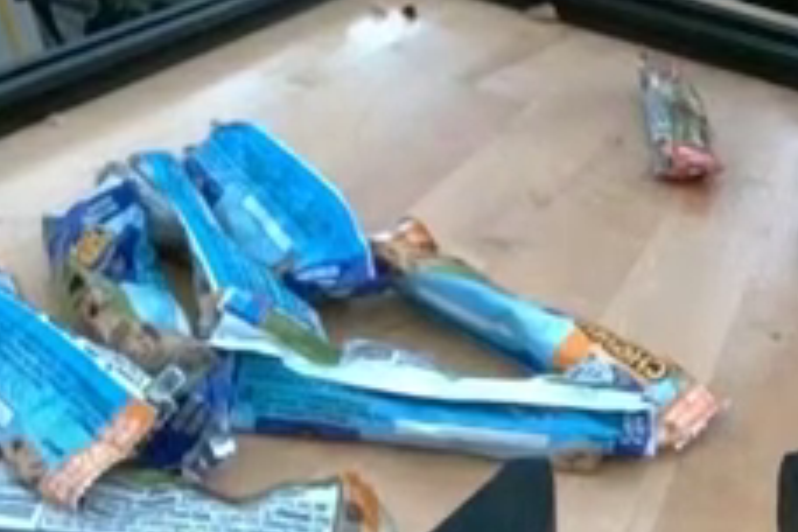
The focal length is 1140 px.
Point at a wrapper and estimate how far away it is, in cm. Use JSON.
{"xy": [558, 344], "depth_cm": 36.0}
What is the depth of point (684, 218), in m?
0.508
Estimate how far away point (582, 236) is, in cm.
47.3
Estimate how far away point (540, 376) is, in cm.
34.8
